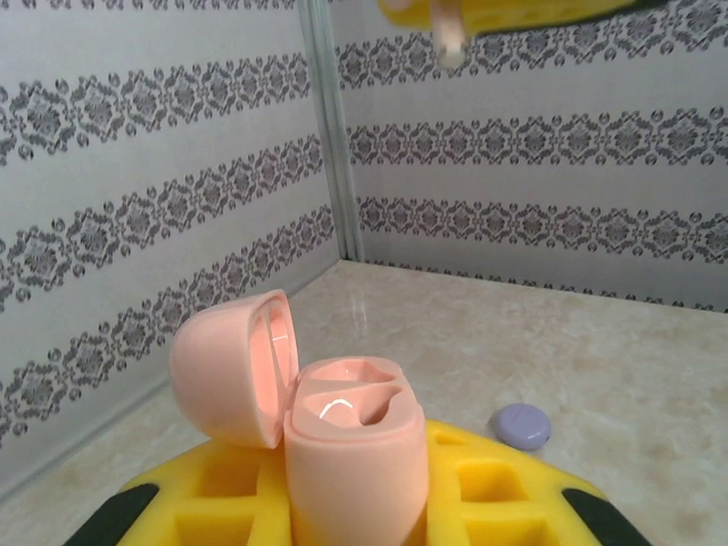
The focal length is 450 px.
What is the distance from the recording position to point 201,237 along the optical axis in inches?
25.22

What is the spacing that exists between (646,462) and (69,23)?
706 millimetres

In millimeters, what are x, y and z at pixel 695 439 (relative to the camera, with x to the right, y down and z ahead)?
(305, 146, 397)

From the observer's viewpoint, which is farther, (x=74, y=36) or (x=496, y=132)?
(x=496, y=132)

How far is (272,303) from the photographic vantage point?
3.29 inches

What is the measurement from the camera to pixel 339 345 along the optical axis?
61.3 cm

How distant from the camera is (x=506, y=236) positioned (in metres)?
0.742

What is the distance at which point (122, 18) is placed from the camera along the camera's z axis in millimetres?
511

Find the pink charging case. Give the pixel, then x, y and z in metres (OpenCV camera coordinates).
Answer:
(354, 456), at (0.000, 0.022, 0.055)

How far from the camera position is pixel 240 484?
71 millimetres

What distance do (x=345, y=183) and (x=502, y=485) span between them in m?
0.820

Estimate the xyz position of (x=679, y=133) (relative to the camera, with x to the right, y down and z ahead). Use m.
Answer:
(0.406, -0.180, 0.555)

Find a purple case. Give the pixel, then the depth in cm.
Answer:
[522,427], 41.6 cm

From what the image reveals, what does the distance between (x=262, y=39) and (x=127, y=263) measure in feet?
1.302

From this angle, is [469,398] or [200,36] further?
[200,36]

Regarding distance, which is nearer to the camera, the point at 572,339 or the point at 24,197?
the point at 24,197

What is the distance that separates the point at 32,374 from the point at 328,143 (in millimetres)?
580

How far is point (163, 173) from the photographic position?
0.579 meters

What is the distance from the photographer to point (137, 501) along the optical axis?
0.060 meters
